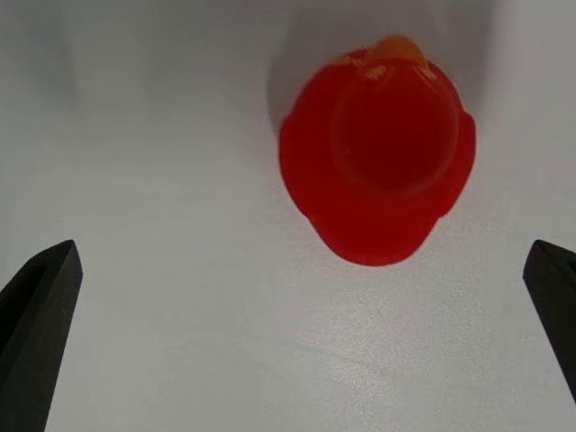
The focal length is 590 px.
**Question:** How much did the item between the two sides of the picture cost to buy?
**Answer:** I can't tell what it cost from a photo.

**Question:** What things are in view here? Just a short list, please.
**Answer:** red rubber duck, two black gripper fingers, pale surface

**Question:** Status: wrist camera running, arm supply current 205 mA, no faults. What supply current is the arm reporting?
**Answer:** The arm is reporting a supply current of 205 mA.

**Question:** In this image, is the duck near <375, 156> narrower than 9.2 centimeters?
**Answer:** yes

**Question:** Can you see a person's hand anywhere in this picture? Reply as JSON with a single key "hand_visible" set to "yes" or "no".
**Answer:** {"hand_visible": "no"}

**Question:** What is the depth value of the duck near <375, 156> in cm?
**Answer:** 11.8

